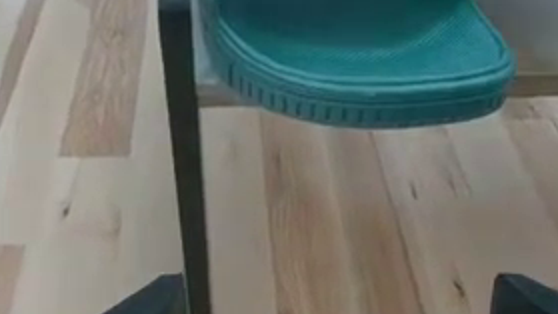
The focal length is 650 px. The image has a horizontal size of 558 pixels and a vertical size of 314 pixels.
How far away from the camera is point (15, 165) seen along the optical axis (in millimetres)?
413

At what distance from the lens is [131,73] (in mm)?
493

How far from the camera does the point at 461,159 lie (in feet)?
1.42

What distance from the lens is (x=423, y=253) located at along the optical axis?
1.218ft

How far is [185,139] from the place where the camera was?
0.25m

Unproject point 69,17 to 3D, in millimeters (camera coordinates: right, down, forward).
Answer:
(-176, -117, 549)

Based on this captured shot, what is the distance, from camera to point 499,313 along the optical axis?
102 mm

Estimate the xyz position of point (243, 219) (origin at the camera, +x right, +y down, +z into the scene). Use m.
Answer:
(-0.021, 0.037, 0.386)

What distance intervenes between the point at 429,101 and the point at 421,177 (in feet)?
0.75

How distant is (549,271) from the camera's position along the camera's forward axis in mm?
365

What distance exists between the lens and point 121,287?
34.5 cm

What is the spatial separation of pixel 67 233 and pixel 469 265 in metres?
0.23

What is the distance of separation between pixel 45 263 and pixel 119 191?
0.07 meters

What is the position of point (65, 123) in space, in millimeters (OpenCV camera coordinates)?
(-147, -23, 445)

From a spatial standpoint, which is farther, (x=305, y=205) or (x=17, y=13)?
(x=17, y=13)

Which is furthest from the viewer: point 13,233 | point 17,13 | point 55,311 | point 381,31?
point 17,13

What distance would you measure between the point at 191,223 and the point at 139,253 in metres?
0.09

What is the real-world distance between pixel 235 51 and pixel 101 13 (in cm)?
37.6

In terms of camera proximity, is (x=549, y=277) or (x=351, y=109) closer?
(x=351, y=109)

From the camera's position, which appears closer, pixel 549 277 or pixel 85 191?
pixel 549 277

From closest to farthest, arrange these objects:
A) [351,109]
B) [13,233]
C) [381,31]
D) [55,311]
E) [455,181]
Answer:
[351,109] → [381,31] → [55,311] → [13,233] → [455,181]

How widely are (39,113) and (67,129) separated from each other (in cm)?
2.9

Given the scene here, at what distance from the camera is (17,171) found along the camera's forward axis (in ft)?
1.34
